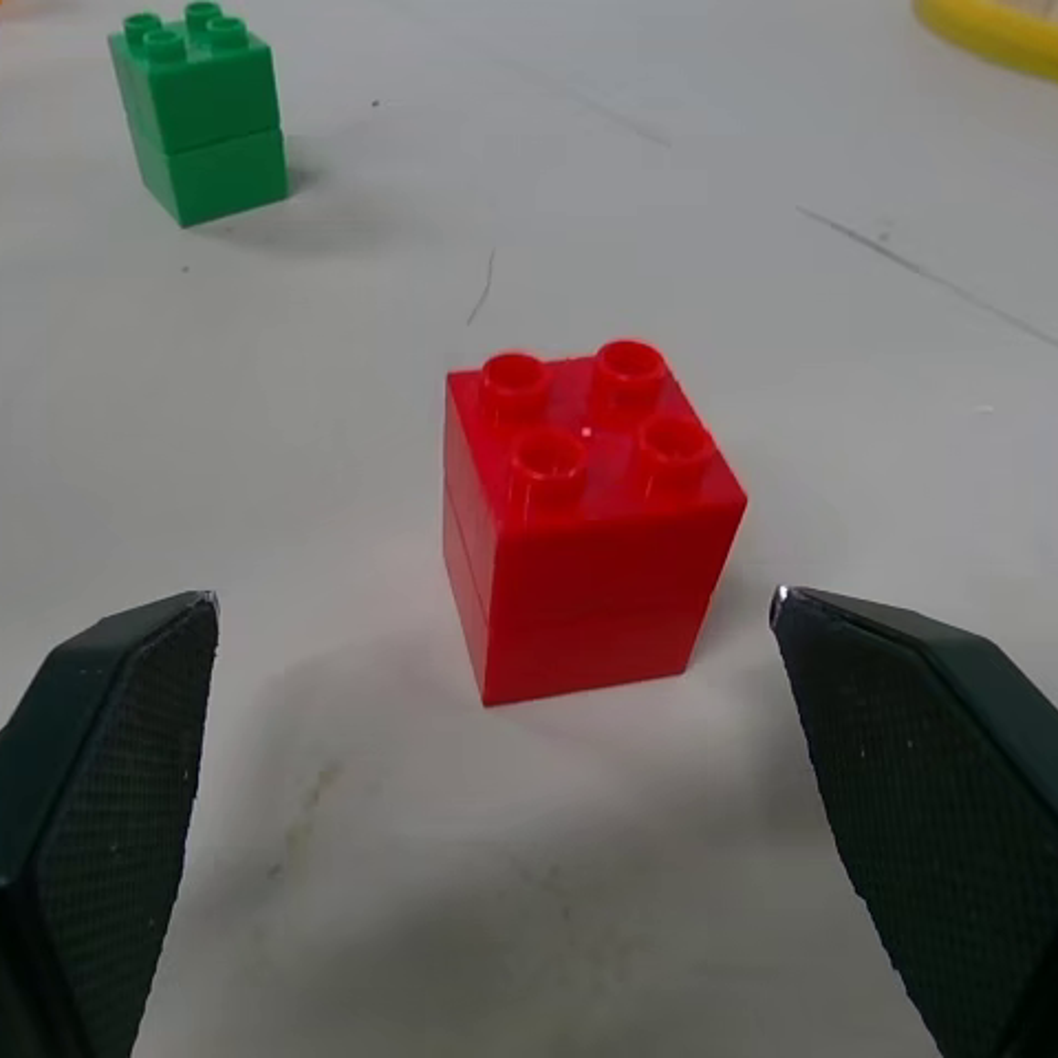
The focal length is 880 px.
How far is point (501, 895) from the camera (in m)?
0.100
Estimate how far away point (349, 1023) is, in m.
0.091
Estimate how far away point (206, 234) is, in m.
0.211
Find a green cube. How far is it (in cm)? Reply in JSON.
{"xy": [197, 76], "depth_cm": 19.4}
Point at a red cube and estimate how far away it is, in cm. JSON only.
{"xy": [594, 501], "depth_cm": 9.8}
